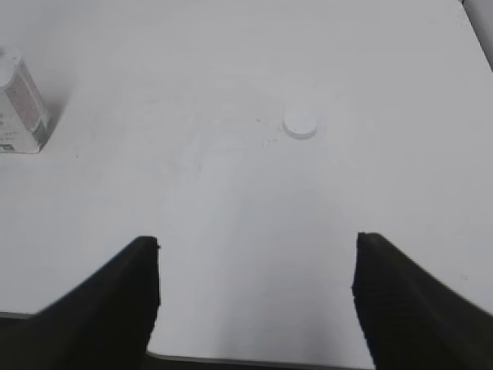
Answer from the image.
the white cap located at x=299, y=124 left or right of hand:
right
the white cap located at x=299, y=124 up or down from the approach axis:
down
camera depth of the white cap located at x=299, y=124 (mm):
477
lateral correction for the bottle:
left
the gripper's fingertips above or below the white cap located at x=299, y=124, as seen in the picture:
below
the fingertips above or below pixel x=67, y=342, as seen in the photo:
above
